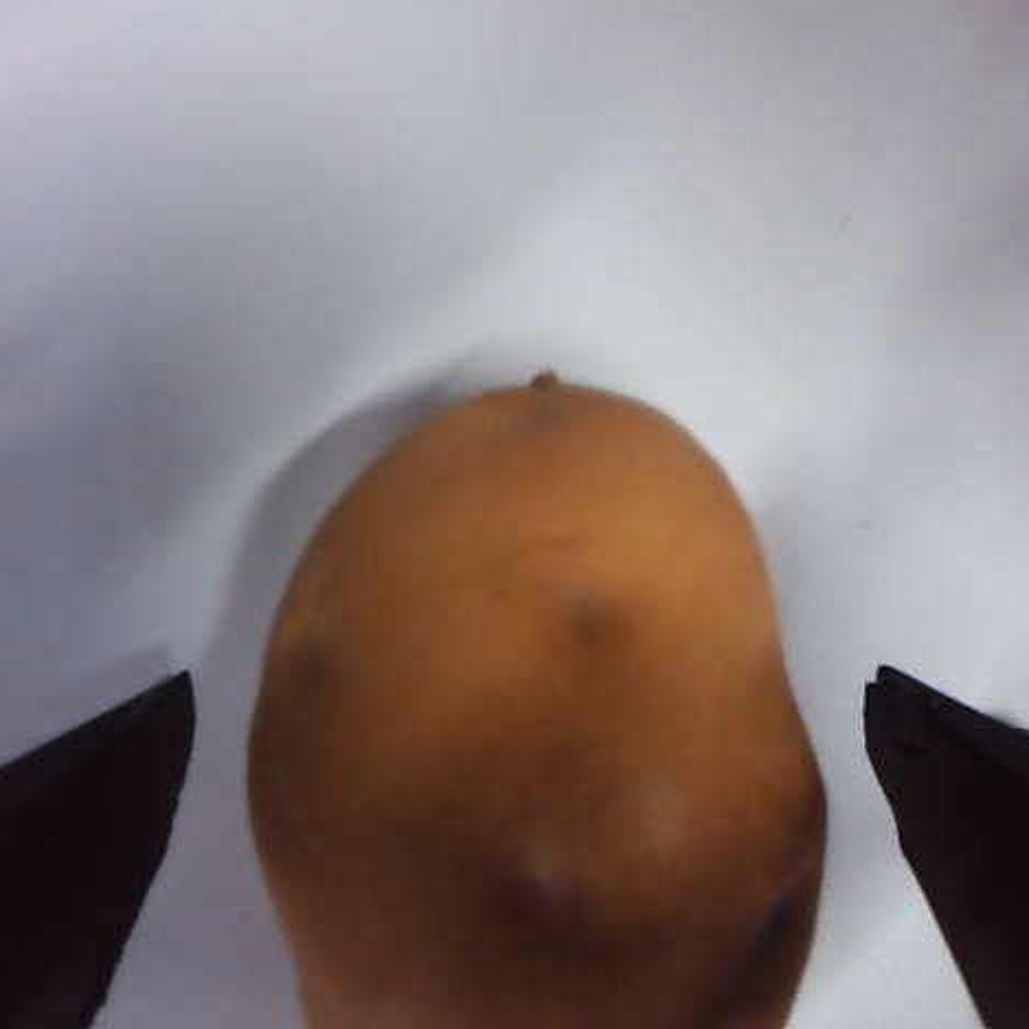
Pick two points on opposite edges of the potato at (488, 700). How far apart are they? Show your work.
Real size: about 6.5 cm
Opposite edges: (255, 700), (795, 700)
Size in pixels = 795 - 255 = 540 px
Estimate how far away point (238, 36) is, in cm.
17.1
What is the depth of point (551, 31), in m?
0.172
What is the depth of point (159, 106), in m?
0.168
